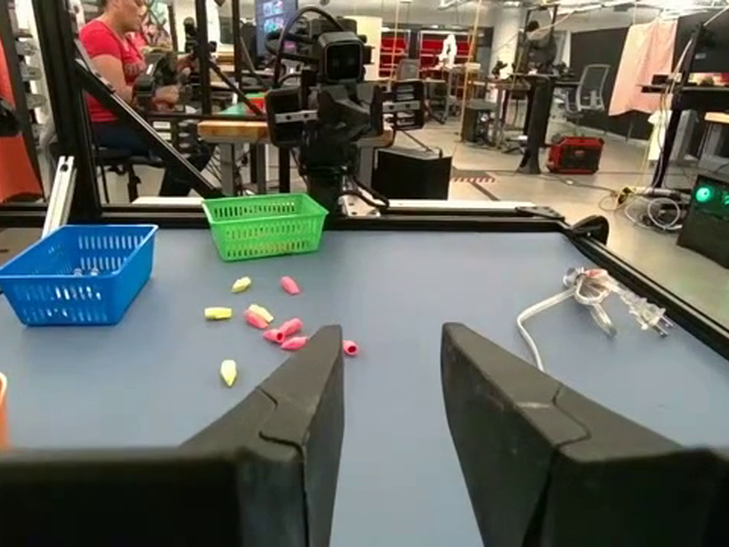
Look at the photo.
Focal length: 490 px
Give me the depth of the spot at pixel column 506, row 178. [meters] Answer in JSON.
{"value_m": 5.067}
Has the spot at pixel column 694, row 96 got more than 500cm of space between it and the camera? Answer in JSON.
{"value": false}
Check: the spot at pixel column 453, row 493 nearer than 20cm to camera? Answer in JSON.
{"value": false}
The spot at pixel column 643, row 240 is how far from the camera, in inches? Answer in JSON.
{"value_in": 148.8}
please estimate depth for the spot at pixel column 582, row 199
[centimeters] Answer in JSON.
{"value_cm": 469.7}
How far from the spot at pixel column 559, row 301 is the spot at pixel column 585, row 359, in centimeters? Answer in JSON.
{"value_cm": 11.5}
